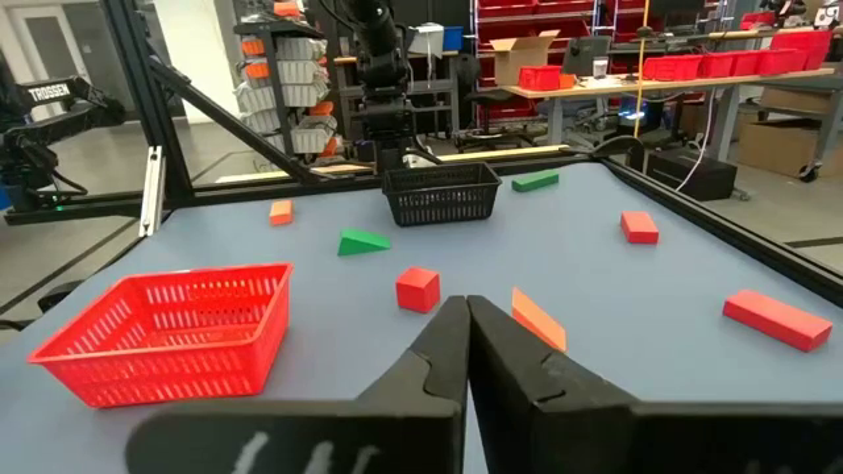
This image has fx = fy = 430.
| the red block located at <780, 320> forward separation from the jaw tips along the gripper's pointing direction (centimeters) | 18 |
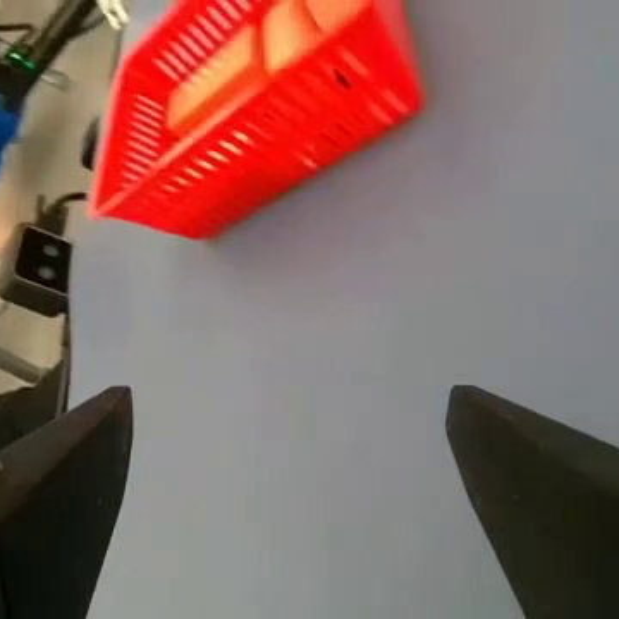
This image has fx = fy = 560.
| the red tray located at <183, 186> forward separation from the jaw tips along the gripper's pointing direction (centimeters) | 13 |
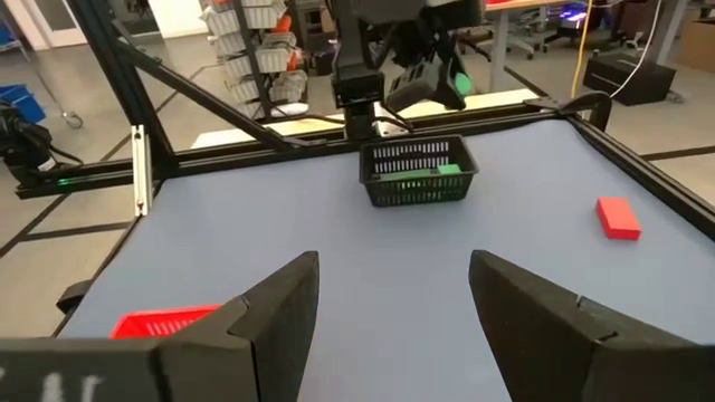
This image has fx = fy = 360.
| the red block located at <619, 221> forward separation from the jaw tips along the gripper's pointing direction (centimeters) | 27 |
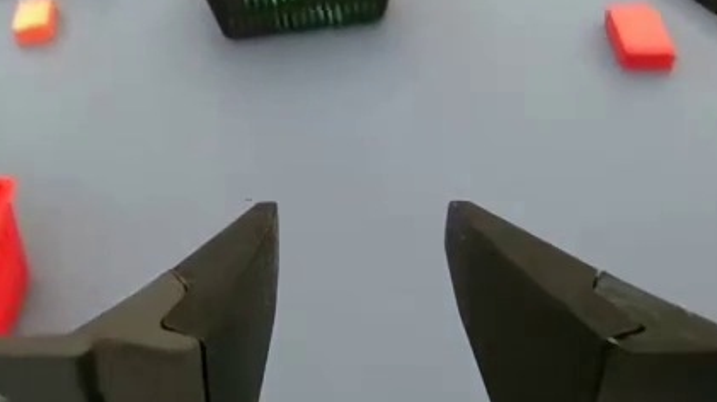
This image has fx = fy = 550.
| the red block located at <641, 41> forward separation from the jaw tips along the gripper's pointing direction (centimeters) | 25 |
